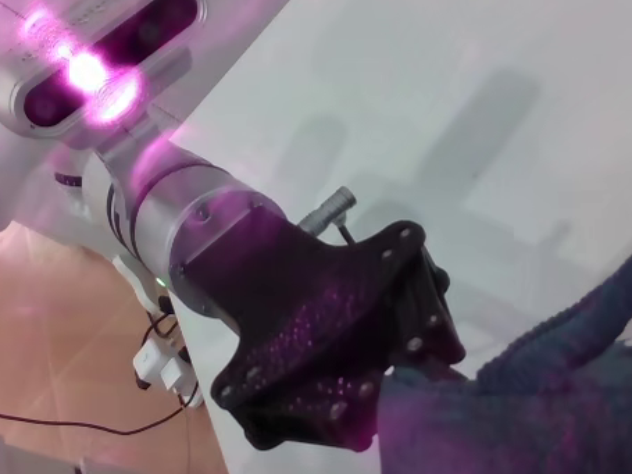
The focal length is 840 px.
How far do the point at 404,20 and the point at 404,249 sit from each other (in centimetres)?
41.0

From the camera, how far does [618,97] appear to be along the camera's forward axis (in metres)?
0.48

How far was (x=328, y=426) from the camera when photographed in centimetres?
24.9

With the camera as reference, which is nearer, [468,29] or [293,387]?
[293,387]

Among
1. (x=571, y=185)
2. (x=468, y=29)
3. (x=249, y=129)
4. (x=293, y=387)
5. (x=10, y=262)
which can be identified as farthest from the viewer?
(x=10, y=262)

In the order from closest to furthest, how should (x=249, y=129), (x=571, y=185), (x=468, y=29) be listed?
1. (x=571, y=185)
2. (x=468, y=29)
3. (x=249, y=129)

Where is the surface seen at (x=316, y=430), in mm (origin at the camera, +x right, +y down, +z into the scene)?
(0, 59, 256)

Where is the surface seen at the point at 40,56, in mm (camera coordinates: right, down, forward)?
(-105, -69, 323)

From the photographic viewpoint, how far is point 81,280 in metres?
2.35

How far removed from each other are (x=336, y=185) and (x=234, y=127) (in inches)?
6.43

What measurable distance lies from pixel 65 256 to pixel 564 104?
2.17 m

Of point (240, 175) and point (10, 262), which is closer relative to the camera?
point (240, 175)

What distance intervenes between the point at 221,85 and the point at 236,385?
0.55 meters

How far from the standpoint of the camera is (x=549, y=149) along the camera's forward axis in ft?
1.63

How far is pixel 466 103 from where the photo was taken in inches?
22.06

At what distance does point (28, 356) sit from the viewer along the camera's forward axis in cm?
235.3

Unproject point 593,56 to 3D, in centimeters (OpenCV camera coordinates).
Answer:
(16.5, -10.8, 50.9)

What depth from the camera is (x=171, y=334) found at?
1873 mm

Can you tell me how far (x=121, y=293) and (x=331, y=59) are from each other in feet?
5.27

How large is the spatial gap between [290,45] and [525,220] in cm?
32.6

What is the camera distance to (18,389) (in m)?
2.30

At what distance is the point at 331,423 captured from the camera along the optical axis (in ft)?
0.81

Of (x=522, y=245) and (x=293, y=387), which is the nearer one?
(x=293, y=387)
